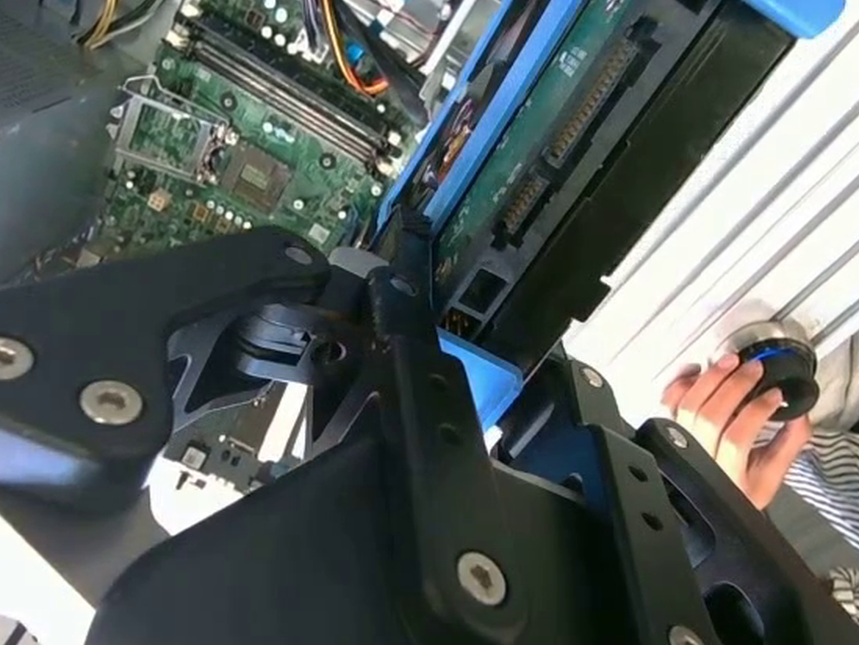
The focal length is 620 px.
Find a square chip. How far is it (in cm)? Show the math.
Location: (257, 177)
Opposite edges: (230, 163), (282, 192)
Apparent size = sqrt((282 - 230)**2 + (192 - 163)**2) = 60 px
Real size ~ 4.0 cm
Distance = focal length * real size / apparent size = 620 * 4.0 / 60 = 41.3 cm
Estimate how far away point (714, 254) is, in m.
0.46
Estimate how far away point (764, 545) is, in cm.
9.8
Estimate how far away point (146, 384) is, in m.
0.07
